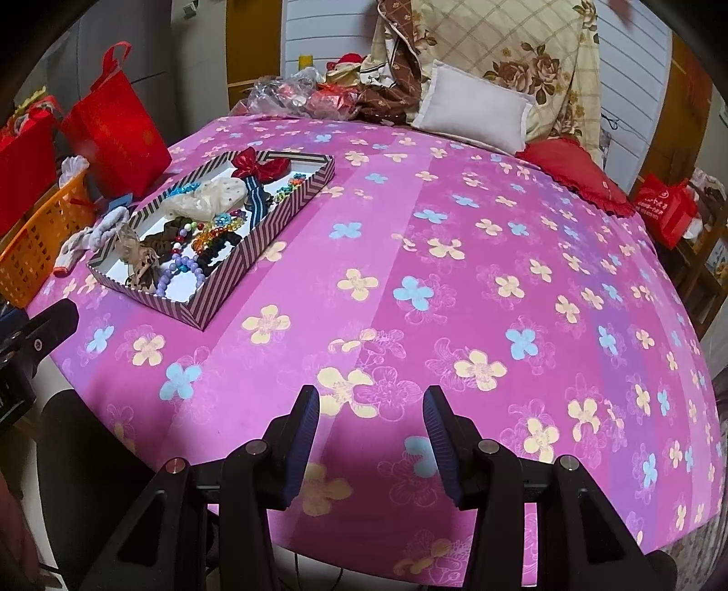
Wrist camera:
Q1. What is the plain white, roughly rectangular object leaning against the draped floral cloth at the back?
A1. It is a white pillow.

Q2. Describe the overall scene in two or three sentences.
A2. A bed-like surface covered in a pink and purple flowered cloth fills most of the view, with a shallow box of beads and accessories on its left side. Cushions and a draped floral cloth sit at the far end, and red bags stand at the sides. Black gripper fingers show along the near edge.

Q3. Can you tell how far the white pillow at (478, 107) is from the camera, in centimeters?
A3. 72.5

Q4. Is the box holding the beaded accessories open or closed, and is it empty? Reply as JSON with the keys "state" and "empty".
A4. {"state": "open", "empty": false}

